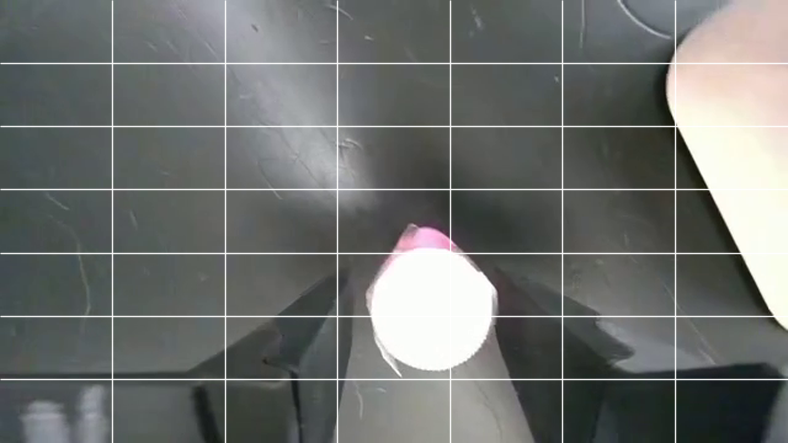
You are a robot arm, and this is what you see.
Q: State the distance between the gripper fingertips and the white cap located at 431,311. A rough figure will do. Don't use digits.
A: two centimetres
